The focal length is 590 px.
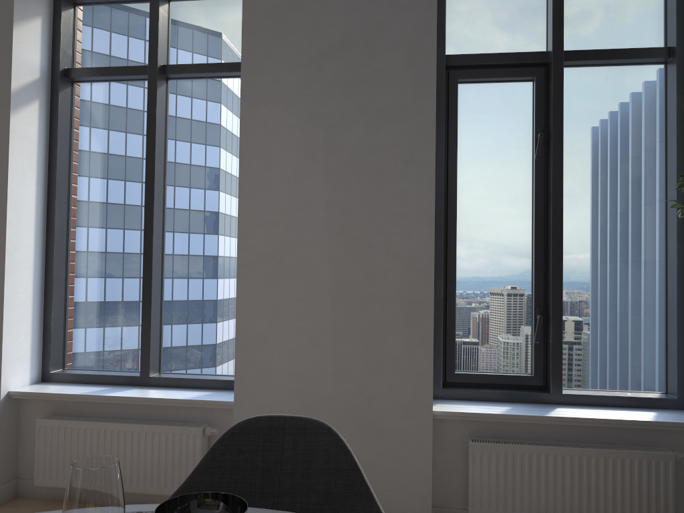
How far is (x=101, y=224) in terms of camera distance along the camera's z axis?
3645mm

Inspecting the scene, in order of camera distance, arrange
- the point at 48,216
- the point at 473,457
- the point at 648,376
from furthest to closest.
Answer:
1. the point at 48,216
2. the point at 648,376
3. the point at 473,457

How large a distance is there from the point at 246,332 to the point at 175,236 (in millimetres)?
917

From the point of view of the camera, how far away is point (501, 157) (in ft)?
10.9

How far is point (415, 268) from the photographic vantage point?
114 inches

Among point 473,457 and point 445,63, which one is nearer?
point 473,457

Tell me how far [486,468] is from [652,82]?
2238 millimetres

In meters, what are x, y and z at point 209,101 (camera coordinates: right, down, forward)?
(-0.80, -0.93, 3.57)

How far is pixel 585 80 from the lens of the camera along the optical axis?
3.27 m

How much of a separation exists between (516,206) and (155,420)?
231 cm

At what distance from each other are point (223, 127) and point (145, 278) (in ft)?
3.31

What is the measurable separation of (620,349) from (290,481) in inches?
93.4

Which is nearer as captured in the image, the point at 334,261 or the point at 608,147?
the point at 334,261

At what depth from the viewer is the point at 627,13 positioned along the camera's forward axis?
10.7ft

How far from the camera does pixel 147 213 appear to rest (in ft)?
11.4

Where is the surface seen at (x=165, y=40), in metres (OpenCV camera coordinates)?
(-1.07, -1.31, 3.59)

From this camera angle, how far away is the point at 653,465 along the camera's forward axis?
9.07 ft

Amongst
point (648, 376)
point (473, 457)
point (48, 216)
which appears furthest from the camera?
point (48, 216)

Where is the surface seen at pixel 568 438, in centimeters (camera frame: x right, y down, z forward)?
(112, 90, 293)

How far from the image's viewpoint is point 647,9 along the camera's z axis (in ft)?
10.6

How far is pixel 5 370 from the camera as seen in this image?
10.6 feet

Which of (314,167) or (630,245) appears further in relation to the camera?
(630,245)

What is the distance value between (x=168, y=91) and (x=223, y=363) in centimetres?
168
